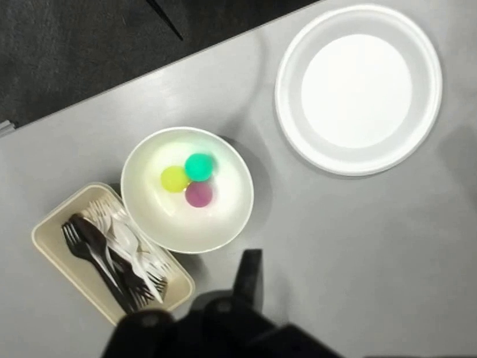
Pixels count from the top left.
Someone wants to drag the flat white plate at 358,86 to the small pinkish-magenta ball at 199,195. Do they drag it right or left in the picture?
Left.
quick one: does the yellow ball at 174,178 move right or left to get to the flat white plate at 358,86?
Right.
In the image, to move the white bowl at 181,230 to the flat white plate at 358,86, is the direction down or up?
Up.
